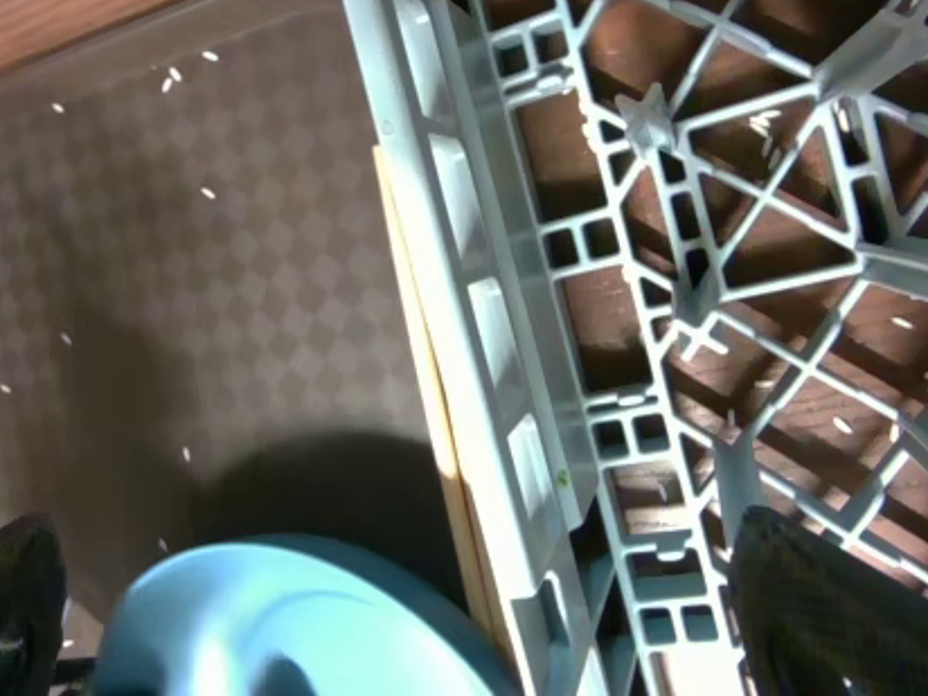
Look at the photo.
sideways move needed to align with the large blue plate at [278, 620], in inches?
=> left: 2 inches
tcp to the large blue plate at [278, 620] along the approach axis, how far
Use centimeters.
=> about 16 centimeters
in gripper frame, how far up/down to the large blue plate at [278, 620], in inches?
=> down: 7 inches
